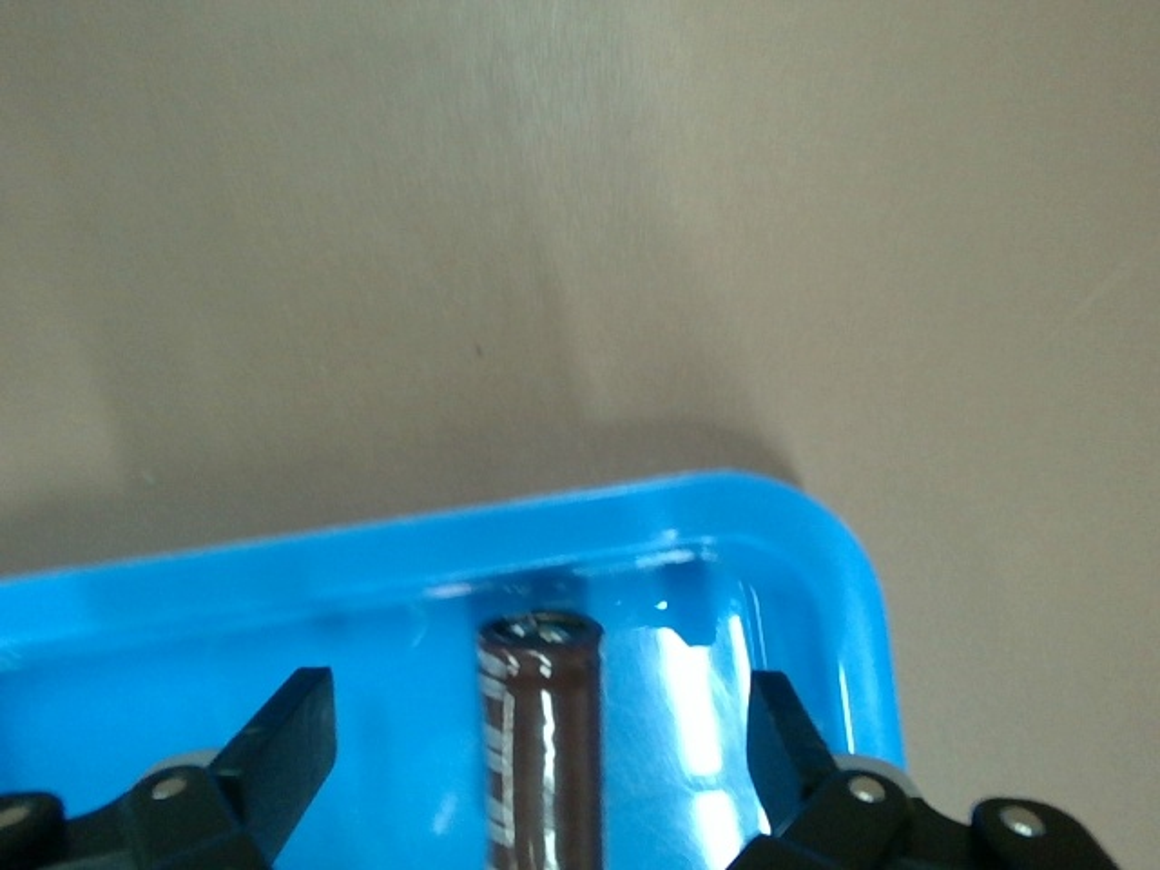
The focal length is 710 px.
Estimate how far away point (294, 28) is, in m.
0.171
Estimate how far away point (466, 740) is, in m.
0.180
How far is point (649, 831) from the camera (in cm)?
18.2
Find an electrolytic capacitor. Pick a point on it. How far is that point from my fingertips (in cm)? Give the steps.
Where the fingertips would meet: pixel (541, 708), depth ≈ 16.4 cm
Electrolytic capacitor: pixel (539, 742), depth ≈ 15.2 cm
Forward = object depth − fingertip depth = 15.2 − 16.4 = -1.2 cm
Right of the fingertips ≈ 0.0 cm
Down from the fingertips ≈ 0.3 cm
Total distance = √(forward² + right² + down²) = √((-1.2)² + 0.0² + 0.3²) = 1.2 cm
